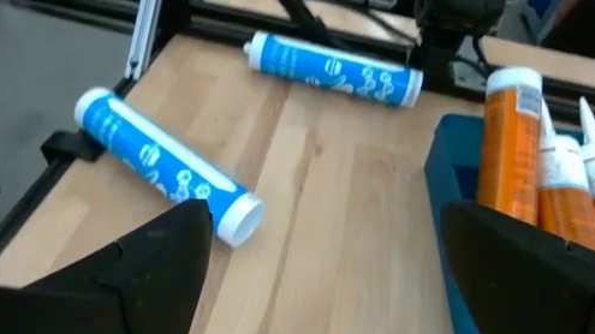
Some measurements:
Prompt: Does the end effector need a leftward or rightward shift to align with the orange sealant tube located at (515, 83)?
a. left
b. right
Response: b

Prompt: Find the left/right offset of the blue-and-white tube located at (174, 170) relative to the tips of the gripper.
a. 4in to the right
b. 4in to the left
Response: b

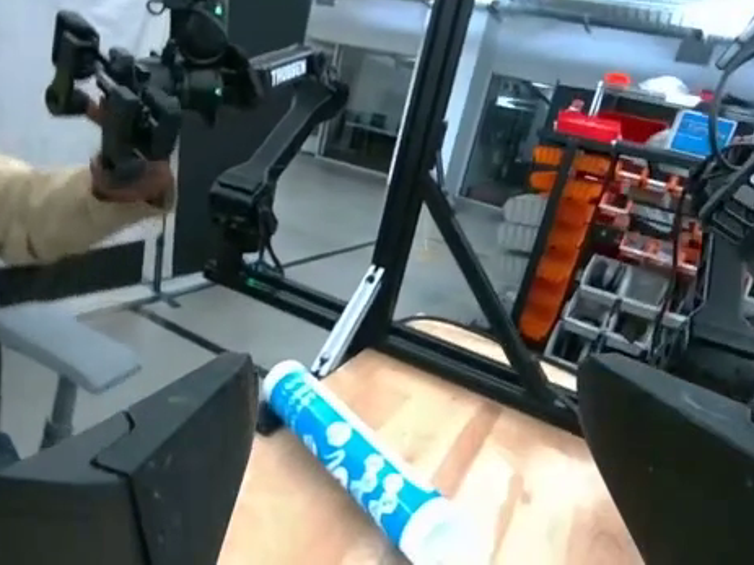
Prompt: Does the end effector need a leftward or rightward shift to align with the blue-and-white tube located at (416, 516)?
a. right
b. left
Response: a

